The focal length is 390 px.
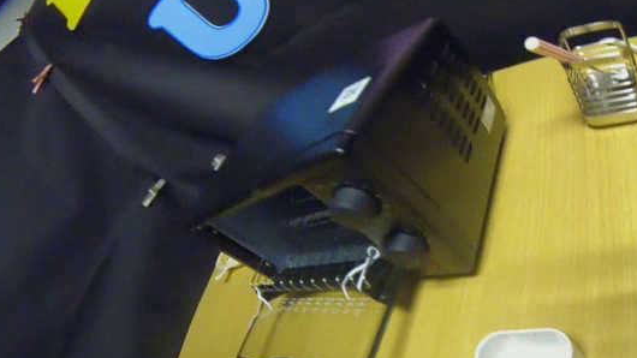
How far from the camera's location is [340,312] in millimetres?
447

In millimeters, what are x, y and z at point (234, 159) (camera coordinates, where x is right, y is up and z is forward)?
(-103, 31, 475)

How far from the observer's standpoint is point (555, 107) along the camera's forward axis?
16.74 inches

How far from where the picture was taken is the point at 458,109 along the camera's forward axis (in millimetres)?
358

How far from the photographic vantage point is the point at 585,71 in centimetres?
30.8

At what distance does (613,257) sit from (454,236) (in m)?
0.131

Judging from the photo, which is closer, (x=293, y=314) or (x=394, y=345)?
(x=394, y=345)

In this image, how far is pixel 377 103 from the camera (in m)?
0.283

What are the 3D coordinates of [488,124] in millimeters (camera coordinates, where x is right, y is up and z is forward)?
(176, 73, 395)

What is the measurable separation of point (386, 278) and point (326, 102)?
7.55 inches

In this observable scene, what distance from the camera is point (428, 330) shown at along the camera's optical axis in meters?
0.329

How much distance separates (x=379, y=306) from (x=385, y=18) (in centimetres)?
60.4

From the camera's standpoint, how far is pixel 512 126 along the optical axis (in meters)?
0.468

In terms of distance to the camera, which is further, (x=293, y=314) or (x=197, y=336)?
(x=197, y=336)

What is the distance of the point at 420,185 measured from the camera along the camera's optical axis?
0.290m

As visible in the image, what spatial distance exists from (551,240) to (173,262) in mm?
1271

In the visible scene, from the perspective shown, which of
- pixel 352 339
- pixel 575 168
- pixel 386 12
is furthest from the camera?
pixel 386 12

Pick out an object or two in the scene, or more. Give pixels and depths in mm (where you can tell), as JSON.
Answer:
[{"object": "black toaster oven", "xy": [373, 162], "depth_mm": 266}, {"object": "wire holder", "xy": [603, 76]}]
